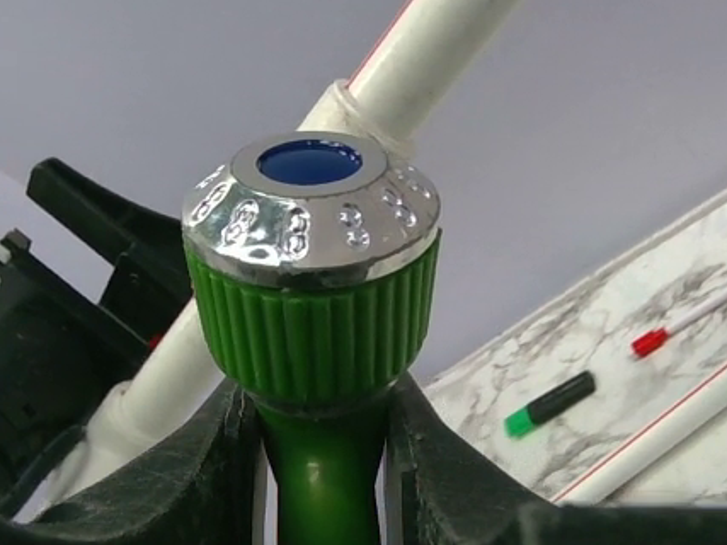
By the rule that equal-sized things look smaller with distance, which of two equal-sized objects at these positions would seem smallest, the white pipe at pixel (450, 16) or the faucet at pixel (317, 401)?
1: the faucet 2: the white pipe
2
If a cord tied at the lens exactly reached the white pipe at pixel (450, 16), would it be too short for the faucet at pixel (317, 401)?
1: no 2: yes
1
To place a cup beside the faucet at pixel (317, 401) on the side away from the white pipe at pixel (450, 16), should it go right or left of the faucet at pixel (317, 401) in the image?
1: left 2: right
1
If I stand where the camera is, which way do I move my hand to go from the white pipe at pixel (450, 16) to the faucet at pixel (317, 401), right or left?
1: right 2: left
2
